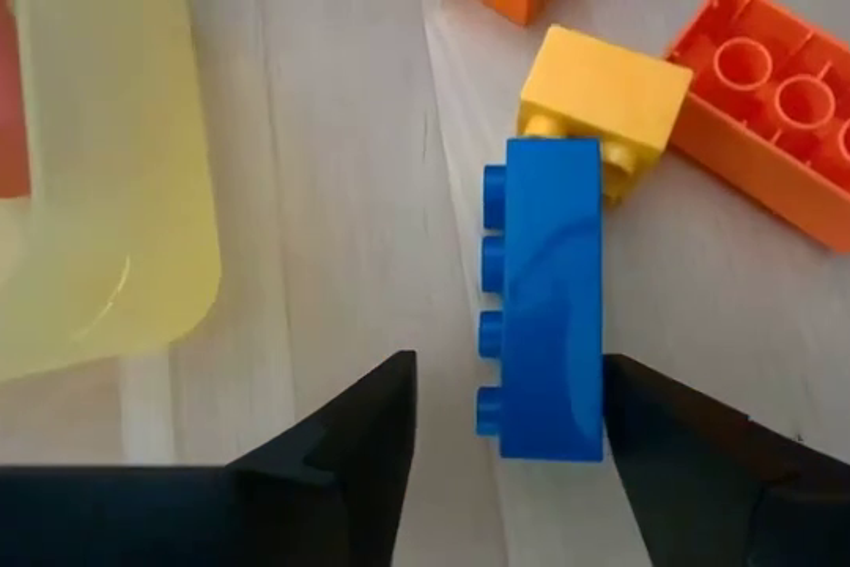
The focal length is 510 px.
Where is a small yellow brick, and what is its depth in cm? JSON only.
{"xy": [603, 98], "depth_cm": 10.7}
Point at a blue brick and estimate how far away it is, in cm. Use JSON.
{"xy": [548, 300], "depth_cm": 9.9}
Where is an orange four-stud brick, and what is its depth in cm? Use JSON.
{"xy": [800, 117], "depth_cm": 11.7}
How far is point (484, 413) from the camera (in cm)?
10.1
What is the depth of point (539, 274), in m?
0.10
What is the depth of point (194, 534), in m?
0.04
